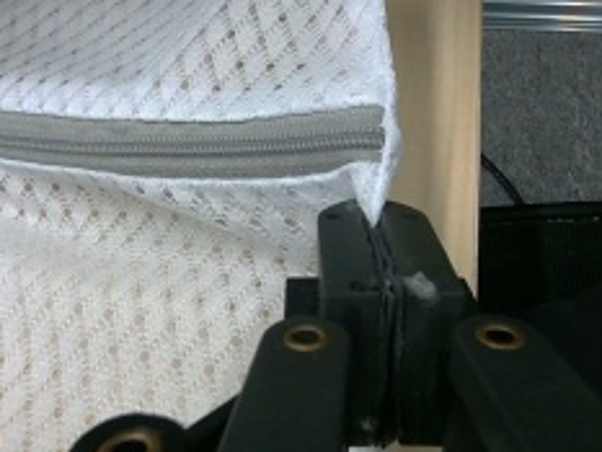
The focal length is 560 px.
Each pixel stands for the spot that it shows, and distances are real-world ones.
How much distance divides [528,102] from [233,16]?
103.3 centimetres

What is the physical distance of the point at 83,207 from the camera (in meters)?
0.144

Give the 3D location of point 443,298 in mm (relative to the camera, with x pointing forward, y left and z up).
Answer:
(74, -19, -10)

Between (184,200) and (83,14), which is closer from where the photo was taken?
(184,200)

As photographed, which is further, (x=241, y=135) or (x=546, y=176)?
(x=546, y=176)

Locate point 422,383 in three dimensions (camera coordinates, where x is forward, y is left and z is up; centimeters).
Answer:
(7.7, -1.7, -2.2)

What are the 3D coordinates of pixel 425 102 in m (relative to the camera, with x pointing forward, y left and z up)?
(0.163, -0.037, 0.037)

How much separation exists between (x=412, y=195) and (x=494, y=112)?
3.243ft

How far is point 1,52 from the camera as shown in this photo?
0.572ft

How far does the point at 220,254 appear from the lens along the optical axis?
127 mm

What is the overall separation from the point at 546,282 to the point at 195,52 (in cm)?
19.7

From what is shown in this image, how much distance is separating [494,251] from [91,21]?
198mm

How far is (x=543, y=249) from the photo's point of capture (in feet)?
0.878

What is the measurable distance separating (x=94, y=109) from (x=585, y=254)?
0.228 m

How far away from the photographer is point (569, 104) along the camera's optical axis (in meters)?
1.049

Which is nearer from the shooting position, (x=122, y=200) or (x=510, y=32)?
(x=122, y=200)

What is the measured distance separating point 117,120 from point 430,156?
85 millimetres

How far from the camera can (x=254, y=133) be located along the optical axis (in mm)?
136

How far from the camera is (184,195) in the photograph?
0.421 feet

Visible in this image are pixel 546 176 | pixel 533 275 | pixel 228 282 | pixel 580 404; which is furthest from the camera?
pixel 546 176

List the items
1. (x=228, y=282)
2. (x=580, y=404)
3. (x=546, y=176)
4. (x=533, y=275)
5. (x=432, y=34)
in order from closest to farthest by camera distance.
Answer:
(x=580, y=404) < (x=228, y=282) < (x=432, y=34) < (x=533, y=275) < (x=546, y=176)

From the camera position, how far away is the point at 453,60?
0.170 m

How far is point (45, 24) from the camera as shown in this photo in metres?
0.180
